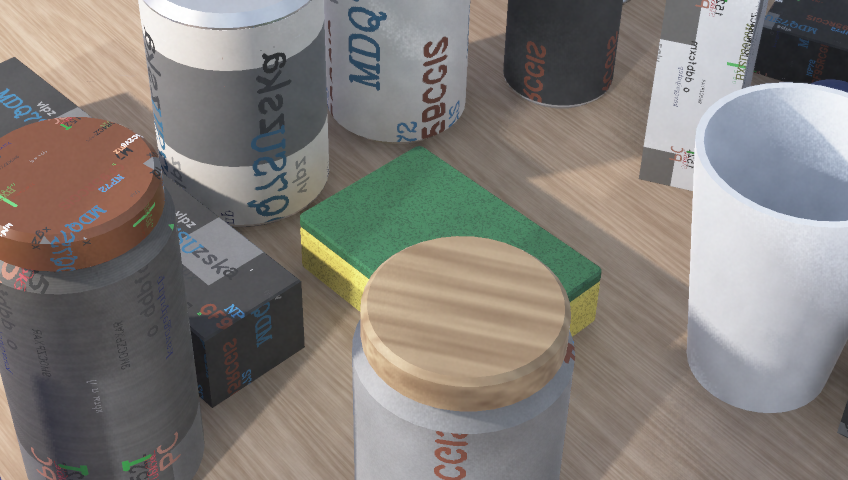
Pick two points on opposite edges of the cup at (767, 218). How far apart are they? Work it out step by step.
Real size ≈ 12.5 cm
Endpoints: (767, 84), (767, 412)
Size in pixels = 412 - 84 = 328 px
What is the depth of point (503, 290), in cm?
46.2
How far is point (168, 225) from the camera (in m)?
0.461
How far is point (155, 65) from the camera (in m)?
0.593
